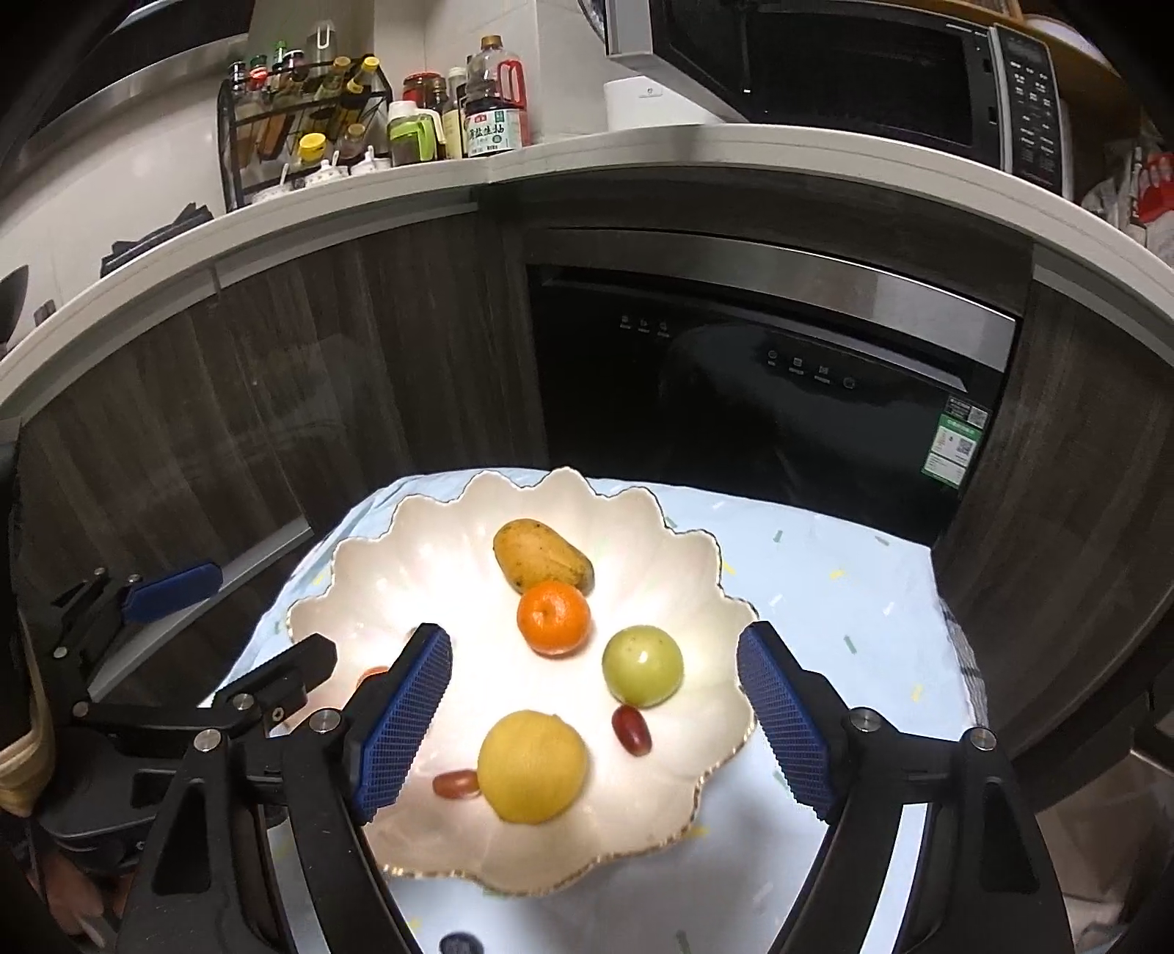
1. Any idea how wide the green fruit is? A rough figure will do. Tell me briefly.
46 millimeters wide.
2. Given the green fruit and the yellow citrus, return the one farther from the camera. Tell me briefly.
Looks like the green fruit.
